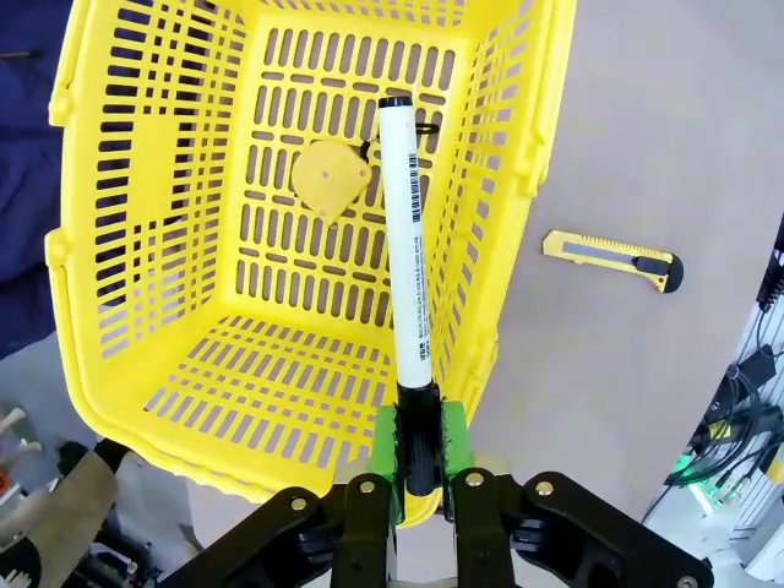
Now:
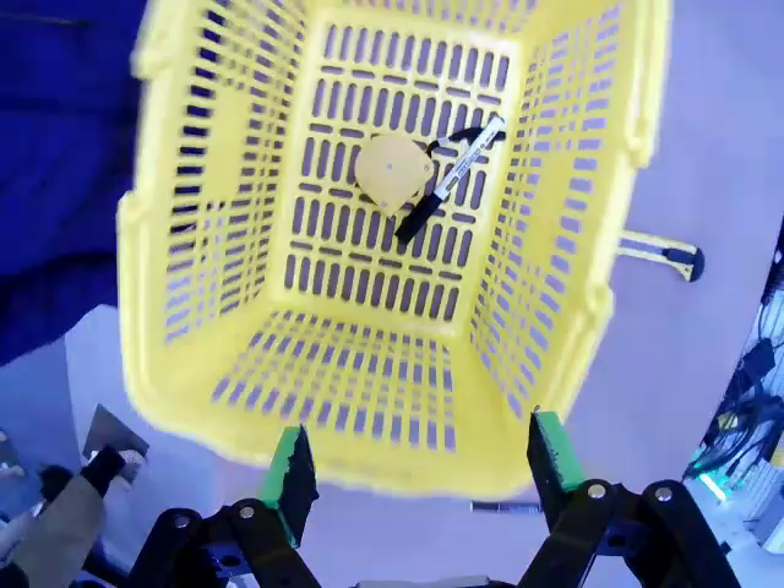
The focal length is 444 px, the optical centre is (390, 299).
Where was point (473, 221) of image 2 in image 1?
hidden
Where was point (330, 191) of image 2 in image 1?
[273, 198]
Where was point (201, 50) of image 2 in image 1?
[109, 88]
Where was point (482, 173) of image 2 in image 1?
[425, 178]
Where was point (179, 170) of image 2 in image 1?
[99, 203]
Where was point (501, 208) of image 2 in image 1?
[442, 217]
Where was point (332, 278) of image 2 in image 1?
[279, 284]
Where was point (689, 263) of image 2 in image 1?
[663, 274]
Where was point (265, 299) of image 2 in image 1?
[216, 303]
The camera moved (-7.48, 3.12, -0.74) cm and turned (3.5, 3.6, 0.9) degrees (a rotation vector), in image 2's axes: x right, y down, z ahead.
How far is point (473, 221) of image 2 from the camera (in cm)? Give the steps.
Same point in image 1: hidden, so can't triangulate
Depth ≈ 38.5 cm
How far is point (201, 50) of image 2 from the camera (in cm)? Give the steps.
Same point in image 1: (109, 88)
Lens distortion: too large to triangulate
Depth ≈ 21.2 cm
